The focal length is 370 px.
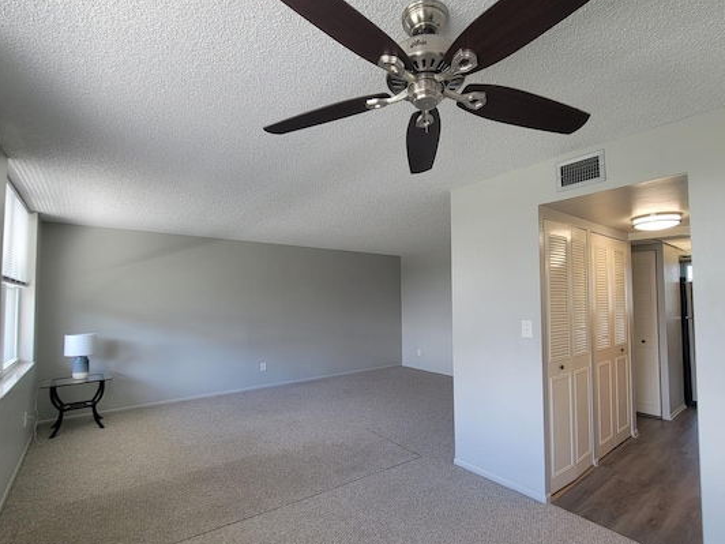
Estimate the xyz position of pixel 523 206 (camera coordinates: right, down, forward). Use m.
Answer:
(1.16, -0.46, 2.57)

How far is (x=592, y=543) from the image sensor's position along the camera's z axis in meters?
1.90

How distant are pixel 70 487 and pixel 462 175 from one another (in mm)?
3706

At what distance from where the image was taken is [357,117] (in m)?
1.96

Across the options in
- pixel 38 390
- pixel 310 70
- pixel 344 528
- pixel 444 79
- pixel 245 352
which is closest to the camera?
pixel 444 79

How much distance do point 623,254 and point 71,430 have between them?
19.6 ft

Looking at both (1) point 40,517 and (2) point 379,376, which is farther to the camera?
(2) point 379,376

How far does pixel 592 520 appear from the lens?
2.12 m

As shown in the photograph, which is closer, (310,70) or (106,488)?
(310,70)

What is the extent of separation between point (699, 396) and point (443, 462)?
187cm

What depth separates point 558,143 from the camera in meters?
2.20

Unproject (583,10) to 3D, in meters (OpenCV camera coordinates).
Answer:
(0.73, -0.86, 1.21)

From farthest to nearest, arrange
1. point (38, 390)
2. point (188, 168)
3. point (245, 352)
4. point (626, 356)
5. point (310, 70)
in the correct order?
point (245, 352), point (38, 390), point (626, 356), point (188, 168), point (310, 70)

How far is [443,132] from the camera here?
2.09 meters

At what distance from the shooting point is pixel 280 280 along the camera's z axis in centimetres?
617

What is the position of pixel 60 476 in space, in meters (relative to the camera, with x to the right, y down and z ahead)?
(-2.34, 1.60, 2.96)

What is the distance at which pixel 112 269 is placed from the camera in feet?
15.9

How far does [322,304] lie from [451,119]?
4.99 metres

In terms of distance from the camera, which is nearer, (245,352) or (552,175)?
(552,175)

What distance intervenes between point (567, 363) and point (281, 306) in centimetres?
454

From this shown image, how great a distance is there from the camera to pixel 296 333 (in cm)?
626

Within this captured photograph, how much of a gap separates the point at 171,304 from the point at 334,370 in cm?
288

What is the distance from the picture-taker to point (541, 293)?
7.99 ft
